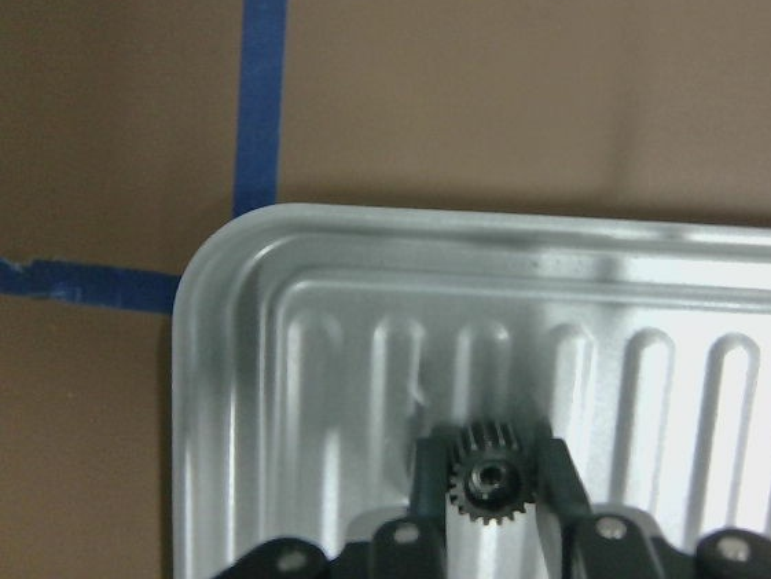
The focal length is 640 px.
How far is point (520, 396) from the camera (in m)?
0.155
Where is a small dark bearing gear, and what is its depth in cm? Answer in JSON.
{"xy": [489, 488], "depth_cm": 14.5}
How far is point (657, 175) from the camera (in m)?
0.151
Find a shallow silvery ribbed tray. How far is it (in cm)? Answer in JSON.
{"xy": [701, 362], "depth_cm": 15.3}
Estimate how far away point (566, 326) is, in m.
0.152
